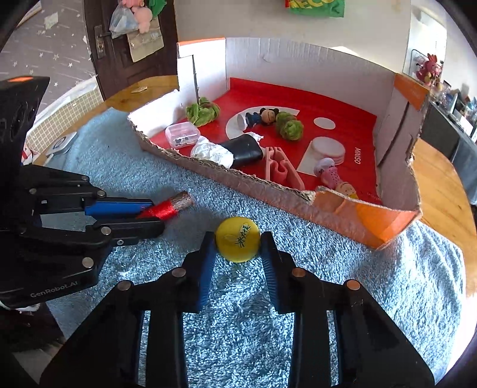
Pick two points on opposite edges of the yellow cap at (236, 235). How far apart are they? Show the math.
Real size ≈ 3.1 cm
Edges: (235, 216), (239, 262)
Size in the image = √((239 - 235)² + (262 - 216)²) = 46 px
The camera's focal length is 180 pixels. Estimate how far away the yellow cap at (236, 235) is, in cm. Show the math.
Depth = focal length · real size / size in the image = 180 · 3.1 / 46 = 12.1 cm
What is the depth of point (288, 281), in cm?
7.3
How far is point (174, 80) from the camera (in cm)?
43.7
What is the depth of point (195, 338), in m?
0.084
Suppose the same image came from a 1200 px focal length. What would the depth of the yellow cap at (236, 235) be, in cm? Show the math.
Depth = focal length · real size / size in the image = 1200 · 3.1 / 46 = 80.9 cm
